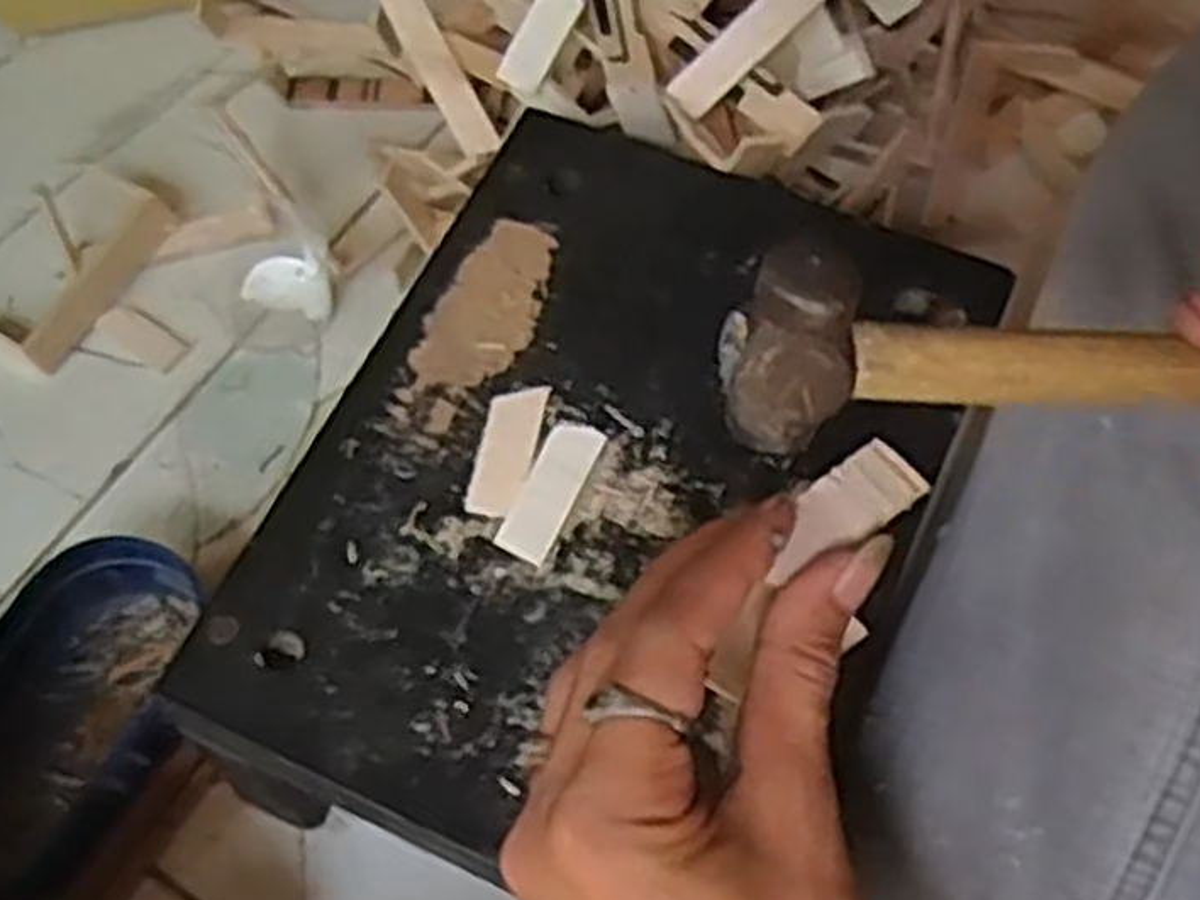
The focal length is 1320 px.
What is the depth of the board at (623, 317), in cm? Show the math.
Endpoints: (793, 193), (383, 827)
Real span ≈ 26.5 cm
Apparent span = sqrt((793 - 383)^2 + (827 - 193)^2) = 755 px
Depth = focal length * real span / apparent span = 1320 * 26.5 / 755 = 46.3 cm
